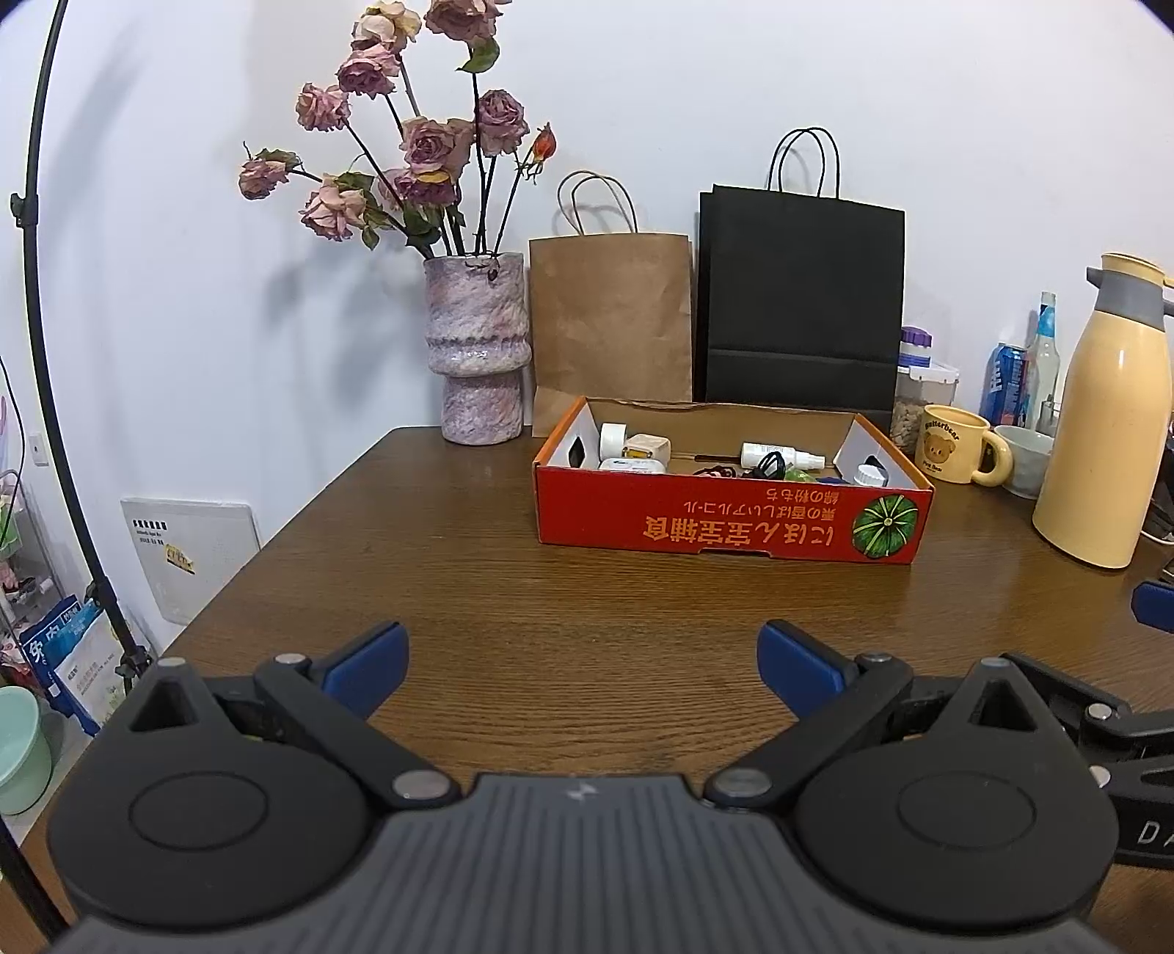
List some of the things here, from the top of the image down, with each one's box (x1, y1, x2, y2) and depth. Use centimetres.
- pink dried rose: [337, 43, 400, 99]; 38.7 cm
- pink dried rose: [296, 83, 350, 131]; 46.6 cm
- pink dried rose: [478, 90, 530, 156]; 46.6 cm
- pink dried rose: [401, 117, 474, 181]; 45.6 cm
- pink dried rose: [239, 159, 288, 200]; 50.3 cm
- pink dried rose: [379, 169, 458, 206]; 49.7 cm
- brown paper bag: [530, 170, 693, 437]; 66.4 cm
- pink dried rose: [301, 177, 366, 241]; 47.9 cm
- black paper bag: [694, 186, 905, 431]; 59.3 cm
- marble vase: [423, 252, 531, 445]; 62.1 cm
- white plastic bottle: [1020, 292, 1060, 430]; 63.5 cm
- blue can: [980, 342, 1027, 426]; 66.8 cm
- clear plastic jar: [890, 362, 959, 459]; 62.0 cm
- red cardboard box: [533, 398, 933, 564]; 43.5 cm
- yellow mug: [915, 404, 1013, 487]; 56.1 cm

